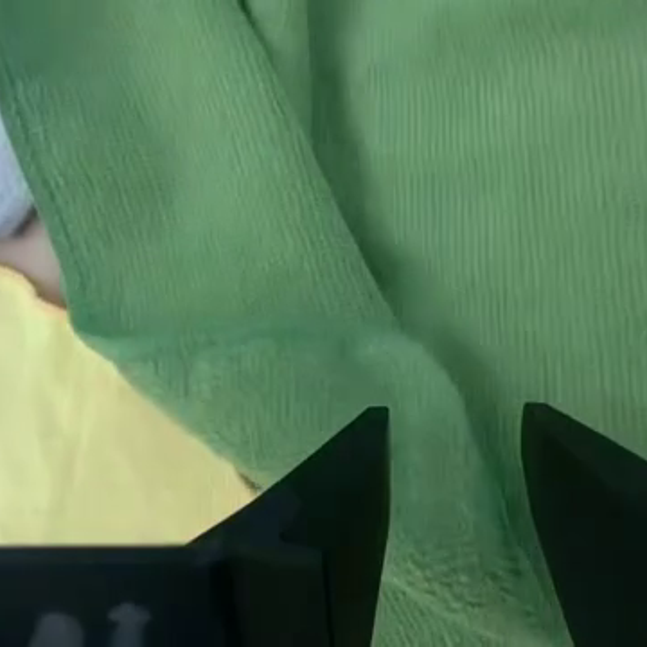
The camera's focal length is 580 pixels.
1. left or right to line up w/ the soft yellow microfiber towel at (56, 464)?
Left, that's it.
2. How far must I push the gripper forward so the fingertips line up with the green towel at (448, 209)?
About 5.6 centimetres along the axis.
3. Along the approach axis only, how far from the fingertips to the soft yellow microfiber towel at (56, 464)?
That'd be 11.8 centimetres.
